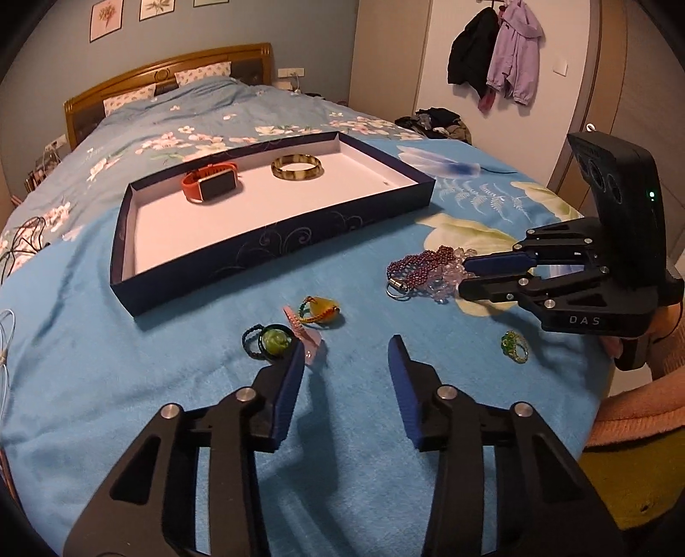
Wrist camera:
Question: Of the surface at x=493, y=79 and the surface at x=268, y=486, which sits deeper in the scene?
Answer: The surface at x=493, y=79

Question: Compute the depth of the surface at x=279, y=79 in camera coordinates.
Answer: 181.2 cm

Question: What depth would a depth sensor at the camera report for the surface at x=254, y=418?
Answer: 6.8 cm

Question: the depth at the surface at x=150, y=171?
Answer: 39.4 cm

Question: Not the pixel distance, the real one: how far is the surface at x=268, y=486 from the surface at x=279, y=79?
Answer: 258.3 cm

